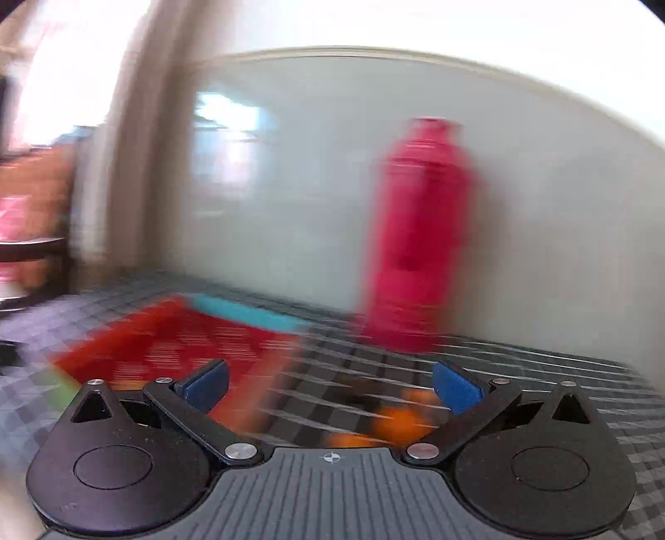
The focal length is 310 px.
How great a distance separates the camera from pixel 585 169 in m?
0.435

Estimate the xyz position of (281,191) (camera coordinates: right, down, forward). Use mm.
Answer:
(-101, -192, 610)

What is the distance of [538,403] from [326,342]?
37.6 centimetres

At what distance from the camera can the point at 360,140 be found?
1.807ft

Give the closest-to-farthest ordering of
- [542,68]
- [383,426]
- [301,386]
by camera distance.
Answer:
1. [383,426]
2. [301,386]
3. [542,68]

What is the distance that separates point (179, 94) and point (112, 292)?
54.7cm

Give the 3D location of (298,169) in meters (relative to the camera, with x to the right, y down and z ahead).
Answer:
(-0.066, -0.234, 0.593)

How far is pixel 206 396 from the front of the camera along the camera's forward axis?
0.100 m

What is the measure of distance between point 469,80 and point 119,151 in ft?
2.538

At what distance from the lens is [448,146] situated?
395 millimetres

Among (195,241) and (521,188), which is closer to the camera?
(521,188)

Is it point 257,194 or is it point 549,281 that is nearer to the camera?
point 549,281

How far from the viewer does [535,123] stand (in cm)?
45.0

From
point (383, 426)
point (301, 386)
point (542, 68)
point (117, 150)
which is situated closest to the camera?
point (383, 426)

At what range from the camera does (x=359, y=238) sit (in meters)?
0.586

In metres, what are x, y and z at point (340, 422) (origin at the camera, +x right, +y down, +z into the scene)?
(0.009, 0.128, 0.271)

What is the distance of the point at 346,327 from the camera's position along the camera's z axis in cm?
50.3

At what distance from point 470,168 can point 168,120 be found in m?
0.734

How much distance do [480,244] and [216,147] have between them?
0.603m

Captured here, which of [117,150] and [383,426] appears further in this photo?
[117,150]

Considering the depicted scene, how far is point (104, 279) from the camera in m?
0.593

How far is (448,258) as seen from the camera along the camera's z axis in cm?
42.3

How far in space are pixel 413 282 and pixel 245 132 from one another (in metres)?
0.484
